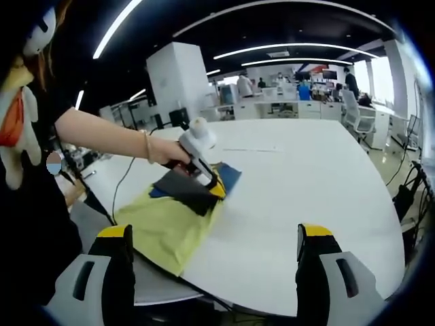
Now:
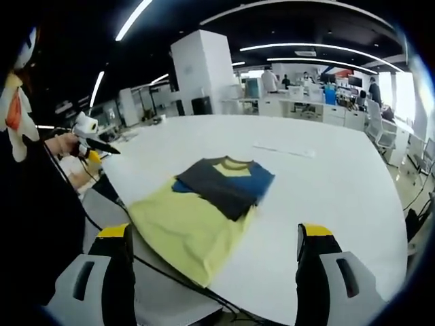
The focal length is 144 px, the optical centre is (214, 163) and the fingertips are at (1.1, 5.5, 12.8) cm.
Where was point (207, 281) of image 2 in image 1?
[180, 270]
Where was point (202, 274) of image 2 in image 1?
[175, 265]
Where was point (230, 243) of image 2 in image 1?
[199, 236]
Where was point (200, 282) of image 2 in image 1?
[173, 272]
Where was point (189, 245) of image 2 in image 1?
[164, 241]
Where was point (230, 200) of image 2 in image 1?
[200, 199]
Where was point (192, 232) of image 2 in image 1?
[166, 230]
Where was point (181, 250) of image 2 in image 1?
[158, 246]
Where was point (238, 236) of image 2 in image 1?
[206, 229]
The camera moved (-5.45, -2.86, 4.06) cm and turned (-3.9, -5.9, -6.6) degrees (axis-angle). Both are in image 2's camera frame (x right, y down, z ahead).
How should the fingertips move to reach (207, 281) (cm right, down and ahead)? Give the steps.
Match in image 1: (180, 270)
Lens distortion: too large to triangulate
Depth by eye ≈ 19.7 cm
Right of the camera ≈ -1.3 cm
Down from the camera ≈ 21.6 cm
From the fingertips = (right, down, depth) - fingertips = (-1.3, 21.6, 19.7) - (1.1, 5.5, 12.8) = (-2.4, 16.1, 6.9) cm
Between the fingers? no
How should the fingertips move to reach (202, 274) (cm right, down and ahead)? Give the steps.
Match in image 1: (175, 265)
Lens distortion: too large to triangulate
Depth by eye ≈ 21.4 cm
Right of the camera ≈ -2.4 cm
Down from the camera ≈ 21.3 cm
From the fingertips = (right, down, depth) - fingertips = (-2.4, 21.3, 21.4) - (1.1, 5.5, 12.8) = (-3.5, 15.8, 8.6) cm
Between the fingers? no
